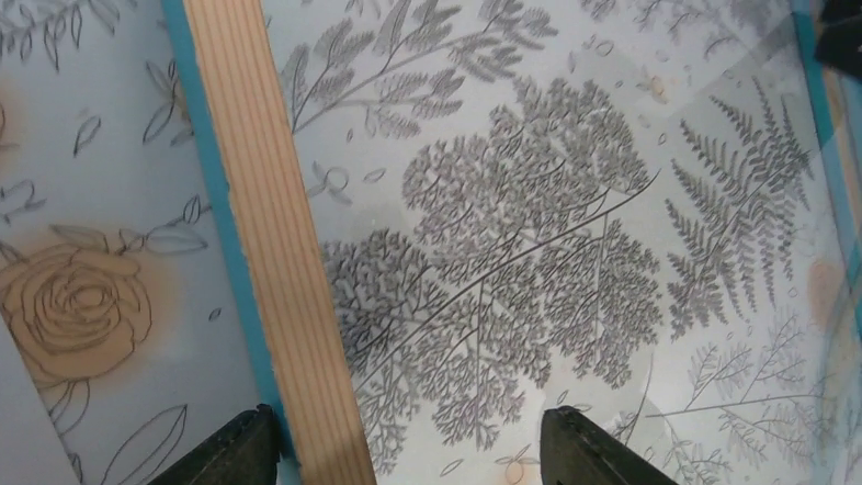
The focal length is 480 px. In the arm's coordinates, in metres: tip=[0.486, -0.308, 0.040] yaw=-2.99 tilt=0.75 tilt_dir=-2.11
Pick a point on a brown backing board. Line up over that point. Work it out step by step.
Brown backing board: at (269, 202)
Going straight down, the gripper lands at: (357, 413)
Offset right in the image ~ -0.026 m
Offset up in the image ~ 0.047 m
Image right, in the arm's axes = (cos(yaw), sin(yaw)) = (cos(-2.99), sin(-2.99)) = (-0.989, -0.151)
Image up, in the arm's axes = (-sin(yaw), cos(yaw)) = (0.151, -0.989)
Move = offset right * image right + offset up * image up = -0.026 * (-0.989, -0.151) + 0.047 * (0.151, -0.989) = (0.033, -0.043) m
New position = tip + move = (0.486, -0.308) + (0.033, -0.043) = (0.519, -0.351) m
Length of the move = sqrt(0.033**2 + (-0.043)**2) = 0.054 m
Lined up already (within 0.02 m)? 0.054 >= 0.02, so no
